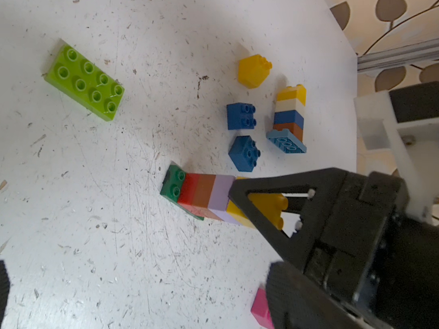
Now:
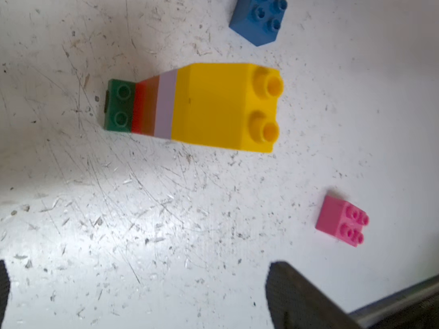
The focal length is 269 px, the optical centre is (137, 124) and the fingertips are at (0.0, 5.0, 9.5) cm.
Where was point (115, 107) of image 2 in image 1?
[175, 183]
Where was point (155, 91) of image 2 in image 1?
[206, 183]
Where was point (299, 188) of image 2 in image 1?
[246, 276]
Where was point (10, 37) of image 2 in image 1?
[130, 114]
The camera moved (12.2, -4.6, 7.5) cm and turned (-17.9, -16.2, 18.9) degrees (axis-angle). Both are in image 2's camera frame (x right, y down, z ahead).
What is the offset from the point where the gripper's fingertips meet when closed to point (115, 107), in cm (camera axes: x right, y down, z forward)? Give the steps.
In image 1: (175, 183)
Lens distortion: small
Corrected for the turn = (175, 183) rotated by (17.9, 16.2, -18.9) degrees = (261, 70)
Shift in x = 261 - 115 = 146 px
Pixels from centre = 261 - 137 = 124 px
Depth = (focal length × move right - pixels from centre × move ahead) / shift = (269 × 12.2 - 124 × 7.5) / 146 = (3281.8 - 930) / 146 = 2351.8 / 146 = 16.1 cm
Right of the camera = (x - centre x) × depth / focal length = (115 - 137) × 16.1 / 269 = -1.3 cm
Down from the camera = (y - centre y) × depth / focal length = (107 - 124) × 16.1 / 269 = -1.0 cm
From the fingertips = (right, down, depth) - fingertips = (-1.3, -1.0, 16.1) - (0.0, 5.0, 9.5) = (-1.3, -6.0, 6.6) cm
Would closing now pinch that exact spot? no
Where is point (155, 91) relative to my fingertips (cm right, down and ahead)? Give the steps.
In image 1: (206, 183)
Lens distortion: small
Corrected for the turn = (206, 183) rotated by (17.9, 16.2, -18.9) degrees = (298, 59)
Shift in x = 298 - 155 = 143 px
Pixels from centre = 298 - 137 = 161 px
Depth = (focal length × move right - pixels from centre × move ahead) / shift = (269 × 12.2 - 161 × 7.5) / 143 = (3281.8 - 1207.5) / 143 = 2074.3 / 143 = 14.5 cm
Right of the camera = (x - centre x) × depth / focal length = (155 - 137) × 14.5 / 269 = 1.0 cm
Down from the camera = (y - centre y) × depth / focal length = (91 - 124) × 14.5 / 269 = -1.8 cm
From the fingertips = (right, down, depth) - fingertips = (1.0, -1.8, 14.5) - (0.0, 5.0, 9.5) = (1.0, -6.8, 5.0) cm
Would closing now pinch that exact spot? no
